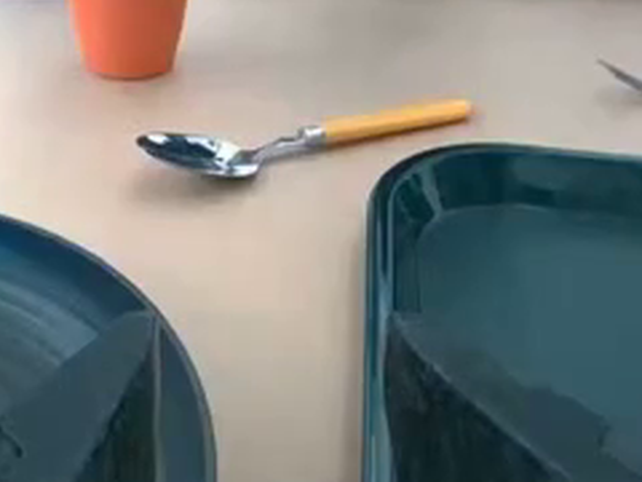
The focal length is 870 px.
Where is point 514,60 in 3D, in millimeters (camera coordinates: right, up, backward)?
(117, 112, -552)

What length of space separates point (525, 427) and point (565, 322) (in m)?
0.276

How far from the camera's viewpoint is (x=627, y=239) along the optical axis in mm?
395

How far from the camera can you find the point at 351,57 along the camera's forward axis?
53.8cm

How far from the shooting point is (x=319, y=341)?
0.321 metres

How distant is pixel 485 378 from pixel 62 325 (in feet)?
0.738

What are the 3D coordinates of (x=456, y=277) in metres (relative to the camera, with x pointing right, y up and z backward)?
(0.052, -0.014, -0.360)

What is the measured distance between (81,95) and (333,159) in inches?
5.86

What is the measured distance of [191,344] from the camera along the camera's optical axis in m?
0.312

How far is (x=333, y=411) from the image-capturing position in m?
0.293

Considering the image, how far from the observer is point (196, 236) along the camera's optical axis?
0.366 meters

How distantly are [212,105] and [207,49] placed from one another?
78mm

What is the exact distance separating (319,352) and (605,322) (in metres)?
0.112

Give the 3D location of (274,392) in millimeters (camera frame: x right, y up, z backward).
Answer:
(-17, -51, -297)

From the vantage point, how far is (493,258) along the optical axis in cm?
37.3

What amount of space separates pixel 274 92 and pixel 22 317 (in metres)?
0.240

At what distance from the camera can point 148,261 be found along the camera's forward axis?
348 mm

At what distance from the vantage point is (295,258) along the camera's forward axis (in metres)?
0.360
